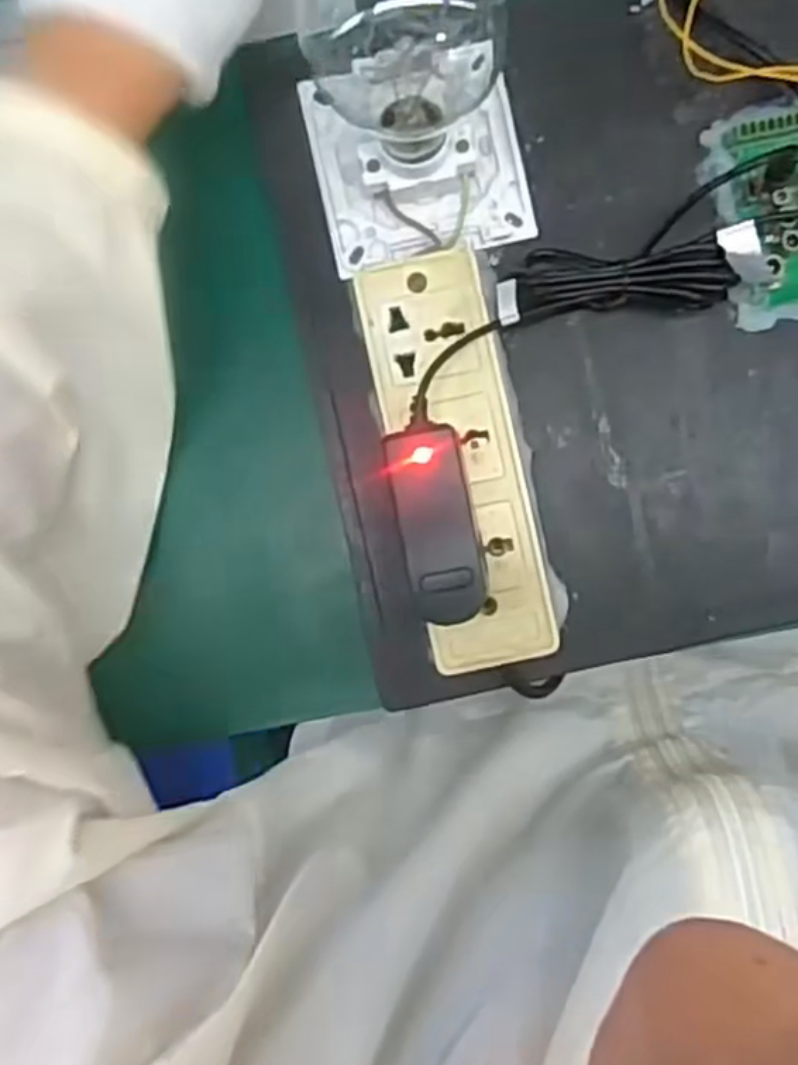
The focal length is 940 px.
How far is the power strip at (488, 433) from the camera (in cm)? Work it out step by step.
Edge pixels: (416, 258), (507, 669)
Real size ≈ 17.7 cm
Apparent size = √((507 − 416)² + (669 − 258)²) = 421 px
Distance from the camera = focal length × real size / apparent size = 940 × 17.7 / 421 = 39.5 cm
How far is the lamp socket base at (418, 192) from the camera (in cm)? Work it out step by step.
Edge pixels: (318, 185), (519, 141)
Real size ≈ 8.7 cm
Apparent size = √((519 − 318)² + (185 − 141)²) = 206 px
Distance from the camera = focal length × real size / apparent size = 940 × 8.7 / 206 = 39.7 cm
